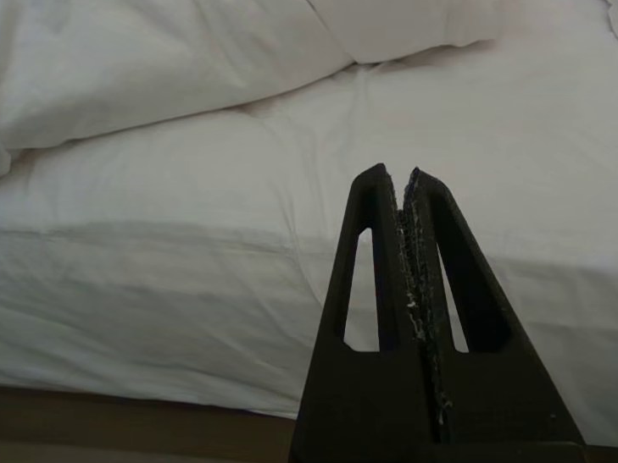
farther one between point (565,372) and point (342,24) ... Point (342,24)
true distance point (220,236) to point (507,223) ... 23.9 centimetres
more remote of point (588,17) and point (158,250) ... Point (588,17)
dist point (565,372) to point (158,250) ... 36.8 centimetres
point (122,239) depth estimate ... 49.7 centimetres
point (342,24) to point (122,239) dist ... 29.3 centimetres
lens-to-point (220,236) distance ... 47.3 centimetres
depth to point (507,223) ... 43.1 centimetres
